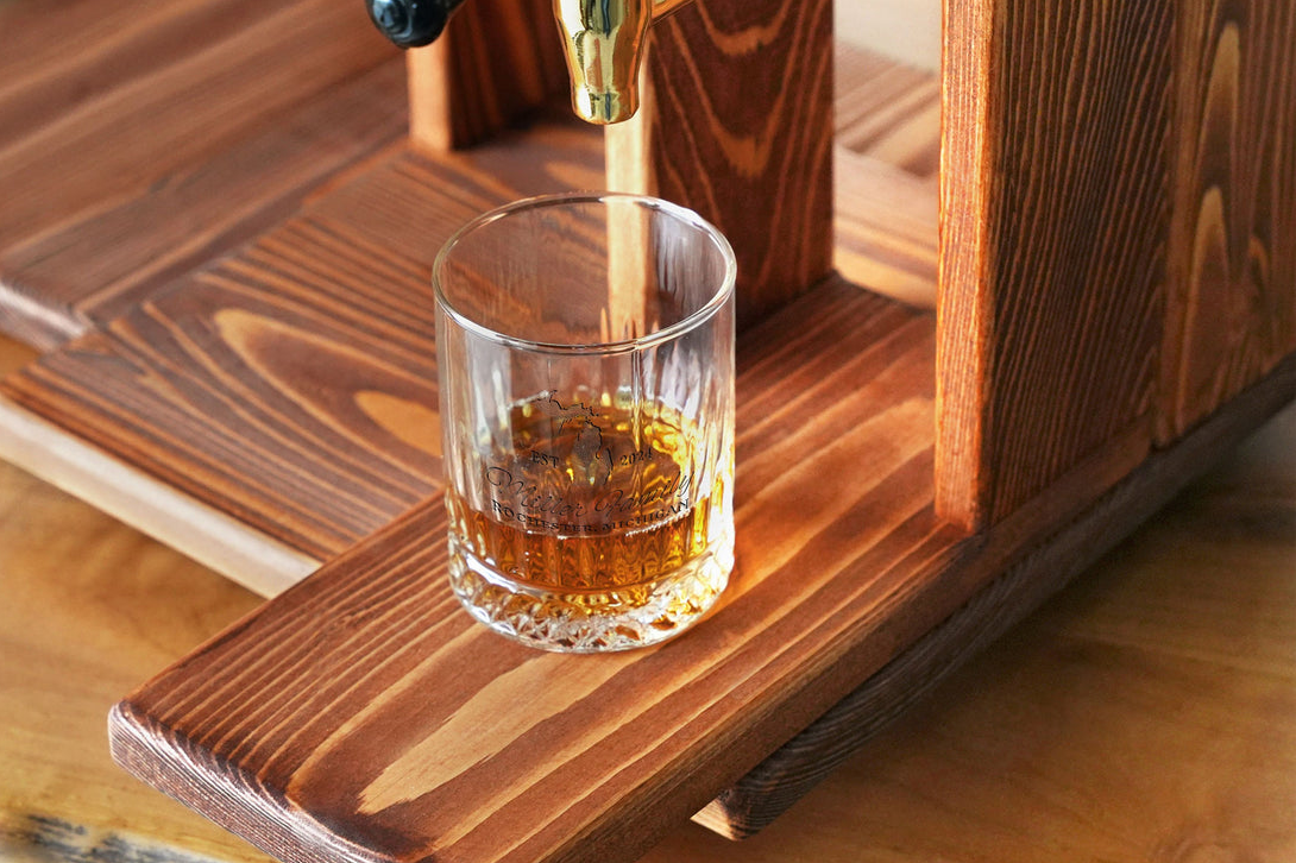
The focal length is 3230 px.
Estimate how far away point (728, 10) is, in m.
1.01
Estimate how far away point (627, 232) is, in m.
0.97
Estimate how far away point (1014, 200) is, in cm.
91.1
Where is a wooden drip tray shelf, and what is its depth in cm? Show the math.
Pixel: (574, 741)
Edges: (243, 835), (929, 482)
Span in the image = √((929 - 243)² + (835 - 482)²) = 771 px
True span ≈ 22.0 cm
Distance = focal length × true span / span in the image = 3230 × 22.0 / 771 = 92.2 cm
